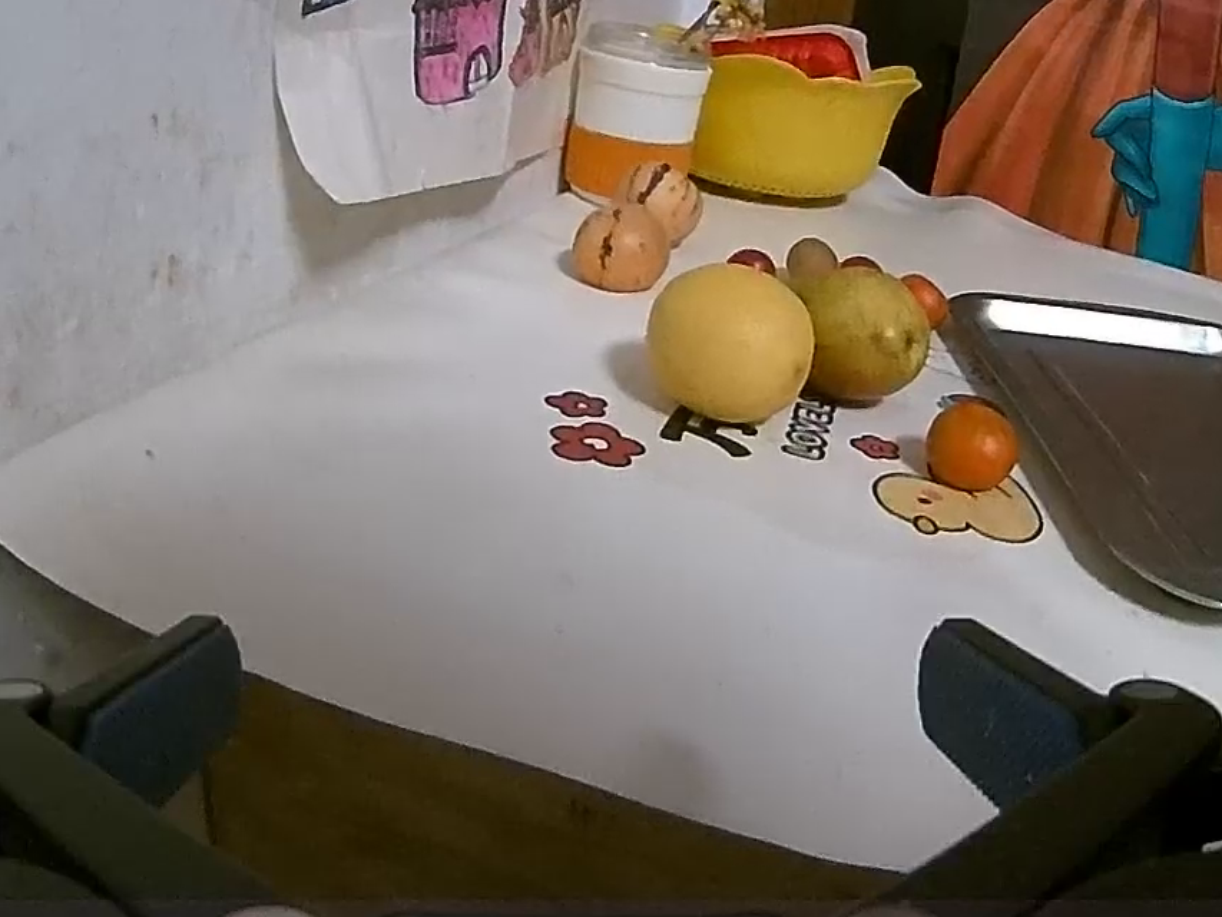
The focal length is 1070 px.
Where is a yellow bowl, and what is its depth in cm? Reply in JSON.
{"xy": [794, 129], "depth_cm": 68.4}
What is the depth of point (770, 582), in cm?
28.2
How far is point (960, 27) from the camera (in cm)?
100.9
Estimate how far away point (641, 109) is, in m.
0.63
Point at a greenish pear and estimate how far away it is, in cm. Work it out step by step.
Pixel: (868, 330)
Opposite edges: (853, 261), (875, 402)
Apparent size = sqrt((875 - 853)**2 + (402 - 261)**2) = 143 px
Real size ~ 5.5 cm
Depth = focal length * real size / apparent size = 1070 * 5.5 / 143 = 41.2 cm
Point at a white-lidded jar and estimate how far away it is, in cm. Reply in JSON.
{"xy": [636, 108], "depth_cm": 63.0}
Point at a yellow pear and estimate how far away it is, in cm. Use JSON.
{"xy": [729, 340], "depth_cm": 35.6}
